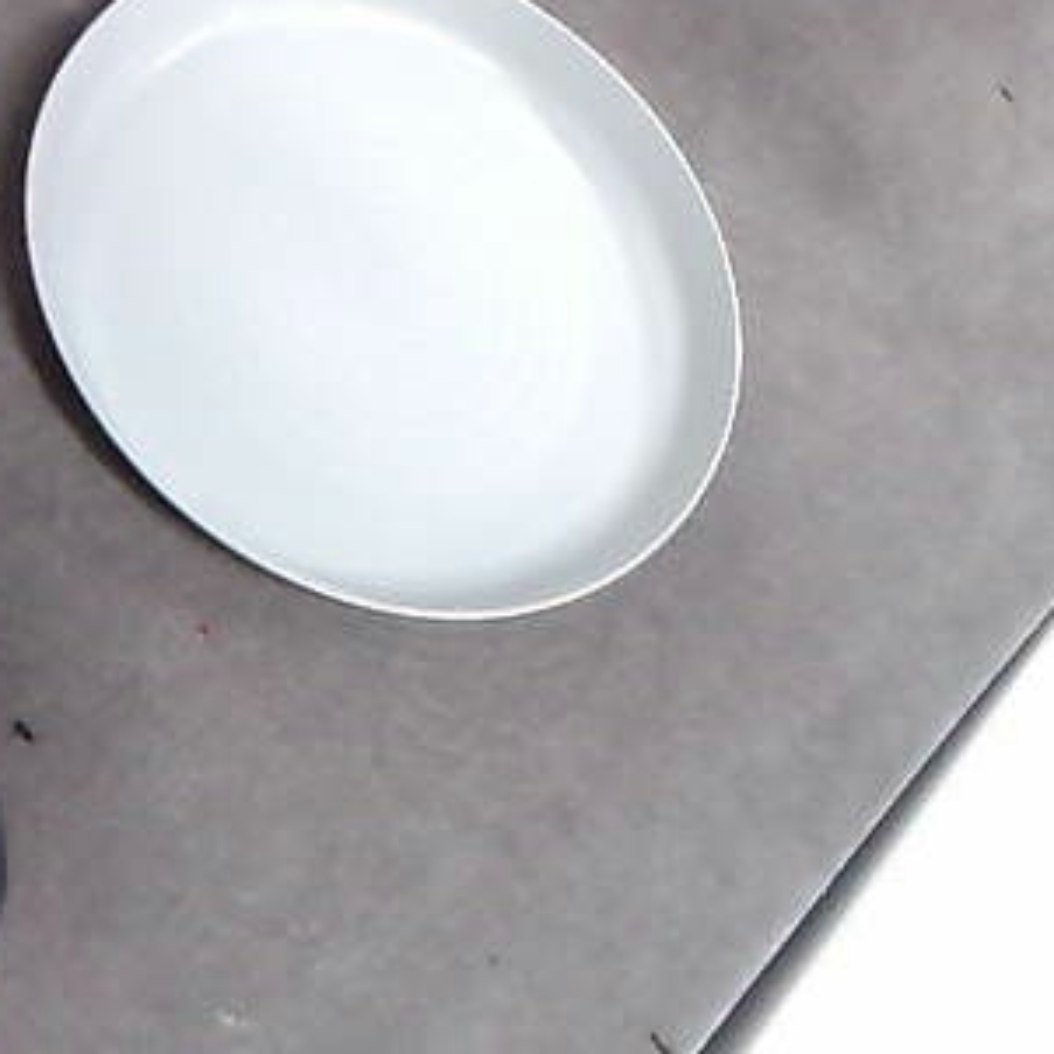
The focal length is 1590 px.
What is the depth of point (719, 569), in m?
0.423
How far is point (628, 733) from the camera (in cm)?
39.1
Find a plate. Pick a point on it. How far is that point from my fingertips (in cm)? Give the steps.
Where the fingertips would meet: at (606, 821), depth ≈ 12.3 cm
Plate: at (383, 264), depth ≈ 40.5 cm
Forward = object depth - fingertip depth = 40.5 - 12.3 = 28.2 cm
Right of the fingertips ≈ -5.5 cm
Down from the fingertips ≈ -7.4 cm
Distance = sqrt(forward^2 + right^2 + down^2) = sqrt(28.2^2 + (-5.5)^2 + (-7.4)^2) = 29.7 cm
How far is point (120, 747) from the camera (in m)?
0.333
